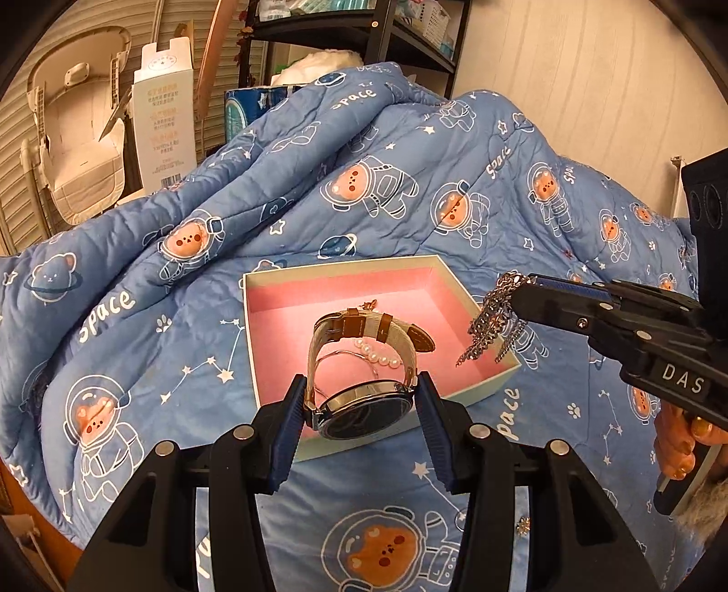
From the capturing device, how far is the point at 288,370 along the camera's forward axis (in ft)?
0.728

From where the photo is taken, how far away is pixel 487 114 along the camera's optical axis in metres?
0.318

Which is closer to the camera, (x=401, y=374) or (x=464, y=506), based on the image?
(x=464, y=506)

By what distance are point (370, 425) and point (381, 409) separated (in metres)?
0.013

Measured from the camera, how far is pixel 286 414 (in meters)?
0.088

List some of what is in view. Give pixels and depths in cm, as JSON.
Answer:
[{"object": "watch", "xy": [365, 406], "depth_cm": 9.8}, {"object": "blue astronaut-bear quilt", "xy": [410, 182], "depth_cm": 31.6}, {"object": "box", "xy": [472, 392], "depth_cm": 18.9}]

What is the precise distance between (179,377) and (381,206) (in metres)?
0.287

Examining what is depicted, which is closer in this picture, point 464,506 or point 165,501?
point 165,501

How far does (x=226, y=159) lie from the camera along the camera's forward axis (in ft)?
1.004

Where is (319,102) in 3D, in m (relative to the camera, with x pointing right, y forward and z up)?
(-0.069, 0.347, 0.319)

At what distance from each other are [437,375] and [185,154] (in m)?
0.543

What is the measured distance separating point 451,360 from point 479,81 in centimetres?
134.9

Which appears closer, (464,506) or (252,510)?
(252,510)

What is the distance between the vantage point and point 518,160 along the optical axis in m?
0.353

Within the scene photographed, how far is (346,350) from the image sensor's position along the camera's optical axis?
24.4 centimetres

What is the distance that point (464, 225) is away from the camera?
36.1 centimetres

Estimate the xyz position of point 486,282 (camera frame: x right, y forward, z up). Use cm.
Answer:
(16.7, 35.4, 3.3)

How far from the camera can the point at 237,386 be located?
0.650 feet
